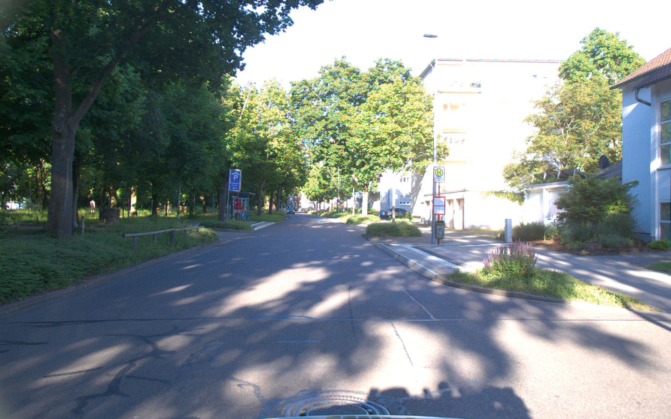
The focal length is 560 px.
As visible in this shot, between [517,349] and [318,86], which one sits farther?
[318,86]

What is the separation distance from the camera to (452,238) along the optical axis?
2619 centimetres

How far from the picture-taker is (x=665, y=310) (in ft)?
28.8

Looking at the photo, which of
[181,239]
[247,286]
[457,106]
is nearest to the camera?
[247,286]

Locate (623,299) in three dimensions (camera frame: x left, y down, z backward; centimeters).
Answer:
(-468, 147, -934)

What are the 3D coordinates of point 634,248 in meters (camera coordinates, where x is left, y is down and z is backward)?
(-9.03, 1.23, -17.37)

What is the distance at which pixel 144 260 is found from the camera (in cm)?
1533

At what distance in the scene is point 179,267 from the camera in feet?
47.3

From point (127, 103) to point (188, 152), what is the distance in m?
4.83

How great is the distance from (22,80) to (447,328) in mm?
15577

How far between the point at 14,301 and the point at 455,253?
1214 cm

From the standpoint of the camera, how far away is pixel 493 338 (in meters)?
6.83

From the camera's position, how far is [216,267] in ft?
47.2

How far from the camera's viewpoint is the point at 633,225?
23.4 metres

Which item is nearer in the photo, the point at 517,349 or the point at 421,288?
the point at 517,349

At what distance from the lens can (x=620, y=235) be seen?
1976 centimetres

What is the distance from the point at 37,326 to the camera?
734cm

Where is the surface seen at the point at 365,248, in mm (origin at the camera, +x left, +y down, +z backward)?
(-918, 1540, -21617)

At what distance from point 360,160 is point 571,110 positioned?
1837cm

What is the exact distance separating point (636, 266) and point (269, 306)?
9693mm

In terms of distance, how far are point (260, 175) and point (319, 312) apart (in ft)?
166

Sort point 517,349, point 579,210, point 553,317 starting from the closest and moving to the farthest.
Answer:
point 517,349, point 553,317, point 579,210

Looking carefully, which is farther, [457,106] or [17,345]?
[457,106]
